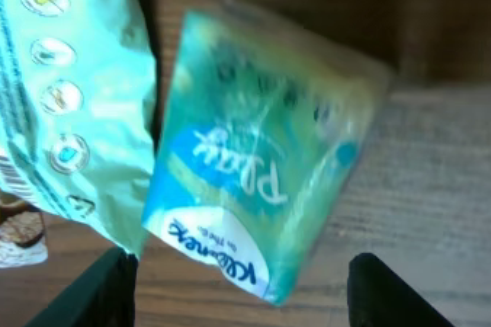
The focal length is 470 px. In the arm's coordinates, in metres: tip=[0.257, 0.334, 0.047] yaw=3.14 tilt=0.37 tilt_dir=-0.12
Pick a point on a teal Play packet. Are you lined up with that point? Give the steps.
Teal Play packet: at (278, 95)
Spot straight below the gripper: (291, 203)
Gap right in the picture ≈ -0.004 m
Gap up in the picture ≈ 0.028 m
Picture right, in the arm's axes = (cos(yaw), sin(yaw)) = (cos(3.14), sin(3.14)) = (-1.000, 0.002)
Picture up, in the arm's axes = (-sin(yaw), cos(yaw)) = (-0.002, -1.000)
Move = gap right × picture right + gap up × picture up = -0.004 × (-1.000, 0.002) + 0.028 × (-0.002, -1.000) = (0.004, -0.028) m
Target = tip + move = (0.257, 0.334) + (0.004, -0.028) = (0.261, 0.306) m
Distance to move = √(0.004² + (-0.028)²) = 0.028 m
Lined up (within 0.02 m)? 0.028 ≥ 0.02, so no
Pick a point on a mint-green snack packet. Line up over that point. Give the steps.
Mint-green snack packet: at (32, 0)
Spot straight below the gripper: (291, 203)
Gap right in the picture ≈ -0.068 m
Gap up in the picture ≈ 0.048 m
Picture right, in the arm's axes = (cos(yaw), sin(yaw)) = (cos(3.14), sin(3.14)) = (-1.000, 0.002)
Picture up, in the arm's axes = (-sin(yaw), cos(yaw)) = (-0.002, -1.000)
Move = gap right × picture right + gap up × picture up = -0.068 × (-1.000, 0.002) + 0.048 × (-0.002, -1.000) = (0.068, -0.048) m
Target = tip + move = (0.257, 0.334) + (0.068, -0.048) = (0.325, 0.286) m
Distance to move = √(0.068² + (-0.048)²) = 0.083 m
Lined up before the move (within 0.02 m)? 0.083 ≥ 0.02, so no
